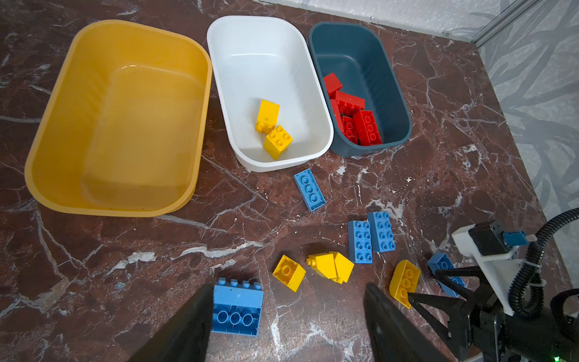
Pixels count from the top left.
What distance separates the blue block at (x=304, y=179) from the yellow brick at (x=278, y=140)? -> 78 millimetres
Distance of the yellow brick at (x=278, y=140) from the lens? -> 321 millimetres
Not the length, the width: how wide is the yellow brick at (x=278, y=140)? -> 43 millimetres
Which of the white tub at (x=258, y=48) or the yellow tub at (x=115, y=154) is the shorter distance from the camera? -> the yellow tub
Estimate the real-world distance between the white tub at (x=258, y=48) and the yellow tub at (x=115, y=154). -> 289 millimetres
